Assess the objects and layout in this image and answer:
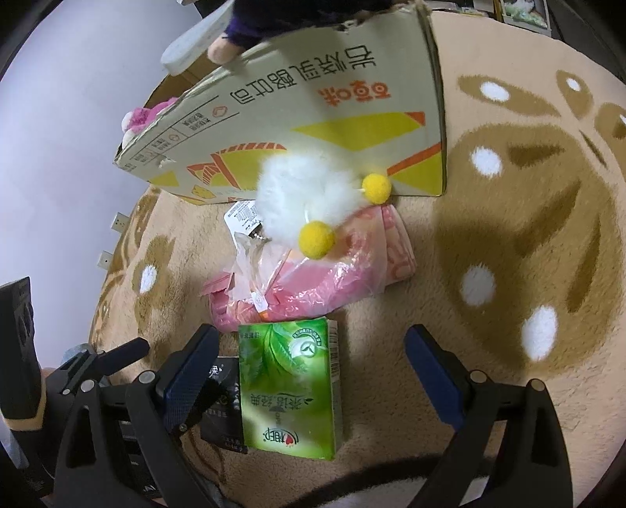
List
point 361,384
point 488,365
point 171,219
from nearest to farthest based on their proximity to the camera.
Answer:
point 488,365 → point 361,384 → point 171,219

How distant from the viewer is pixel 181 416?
6.5cm

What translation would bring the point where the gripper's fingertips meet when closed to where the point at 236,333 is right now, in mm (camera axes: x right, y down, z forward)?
(-55, 17, 33)

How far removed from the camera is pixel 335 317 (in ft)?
0.438

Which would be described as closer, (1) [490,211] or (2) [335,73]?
(2) [335,73]

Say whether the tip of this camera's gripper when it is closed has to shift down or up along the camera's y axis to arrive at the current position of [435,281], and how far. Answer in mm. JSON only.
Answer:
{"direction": "up", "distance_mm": 25}

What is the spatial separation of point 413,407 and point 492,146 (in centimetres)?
16.1

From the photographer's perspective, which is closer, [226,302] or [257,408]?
[257,408]

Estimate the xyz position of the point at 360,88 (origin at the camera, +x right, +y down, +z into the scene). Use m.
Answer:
(0.016, -0.057, 0.065)

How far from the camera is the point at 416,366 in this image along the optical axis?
0.295 feet

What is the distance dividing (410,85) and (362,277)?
0.084 m

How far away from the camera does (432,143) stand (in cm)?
8.3

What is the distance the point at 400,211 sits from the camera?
5.21 inches

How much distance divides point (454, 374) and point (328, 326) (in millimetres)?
62

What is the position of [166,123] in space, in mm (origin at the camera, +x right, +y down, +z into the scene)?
(-73, -68, 91)

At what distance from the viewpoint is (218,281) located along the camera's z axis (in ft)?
0.501

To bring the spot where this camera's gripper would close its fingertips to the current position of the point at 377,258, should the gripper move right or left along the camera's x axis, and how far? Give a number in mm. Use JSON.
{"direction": "right", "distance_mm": 29}

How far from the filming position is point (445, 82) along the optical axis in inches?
5.45

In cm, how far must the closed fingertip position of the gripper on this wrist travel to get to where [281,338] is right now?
2.3

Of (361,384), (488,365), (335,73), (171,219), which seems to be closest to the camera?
(335,73)

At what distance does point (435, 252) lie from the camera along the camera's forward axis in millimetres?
117

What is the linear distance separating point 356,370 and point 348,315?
0.101 feet

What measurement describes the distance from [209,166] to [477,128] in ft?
0.601

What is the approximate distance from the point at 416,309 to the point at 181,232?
0.782 feet

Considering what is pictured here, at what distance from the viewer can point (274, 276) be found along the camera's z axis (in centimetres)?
13.4

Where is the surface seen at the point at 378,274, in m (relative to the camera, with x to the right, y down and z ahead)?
(0.031, 0.007, 0.111)
